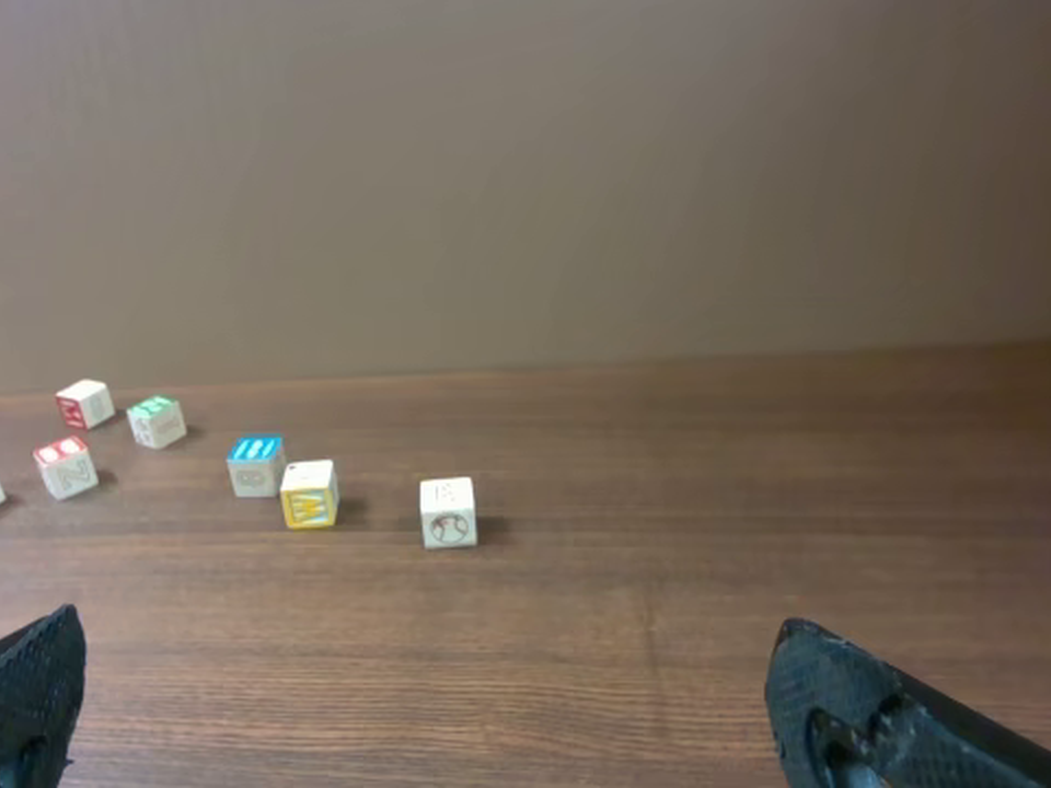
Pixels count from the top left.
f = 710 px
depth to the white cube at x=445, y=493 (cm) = 40.9
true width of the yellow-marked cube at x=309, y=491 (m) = 0.035
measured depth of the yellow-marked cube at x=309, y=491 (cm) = 43.1
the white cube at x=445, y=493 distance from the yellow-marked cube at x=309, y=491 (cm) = 8.5
